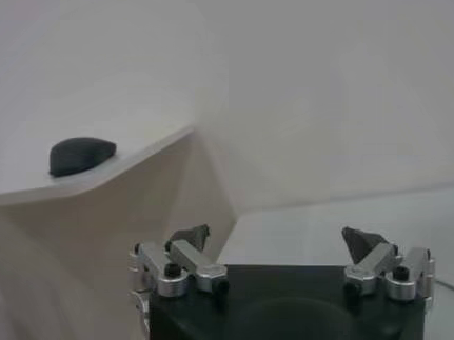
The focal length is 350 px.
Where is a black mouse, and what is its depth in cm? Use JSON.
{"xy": [81, 152], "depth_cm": 44.1}
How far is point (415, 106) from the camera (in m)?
0.624
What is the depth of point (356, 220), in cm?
60.0
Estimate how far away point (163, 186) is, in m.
0.753
